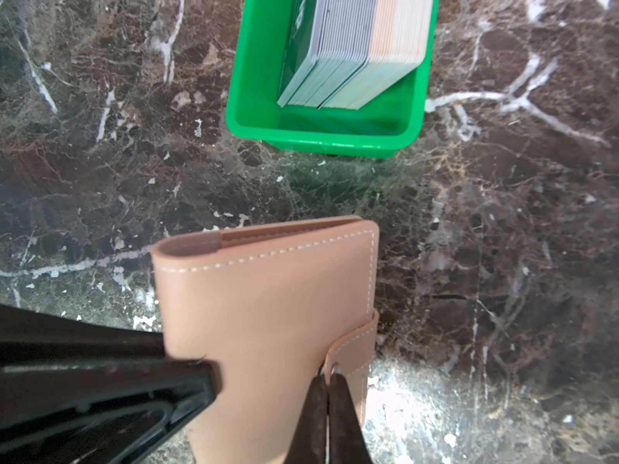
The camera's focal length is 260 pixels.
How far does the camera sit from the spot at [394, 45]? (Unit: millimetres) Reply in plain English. The z-distance from the camera to the spot at [394, 45] is 113 millimetres.
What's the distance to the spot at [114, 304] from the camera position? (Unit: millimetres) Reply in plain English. The camera is separated from the spot at [114, 304] by 202 millimetres.
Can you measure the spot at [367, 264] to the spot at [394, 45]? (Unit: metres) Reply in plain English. In the real scene, the spot at [367, 264] and the spot at [394, 45] are separated by 0.091 metres, point to point.
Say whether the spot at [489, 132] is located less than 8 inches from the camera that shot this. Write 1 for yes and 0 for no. 1
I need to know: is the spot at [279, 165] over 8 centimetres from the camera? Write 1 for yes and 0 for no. 1
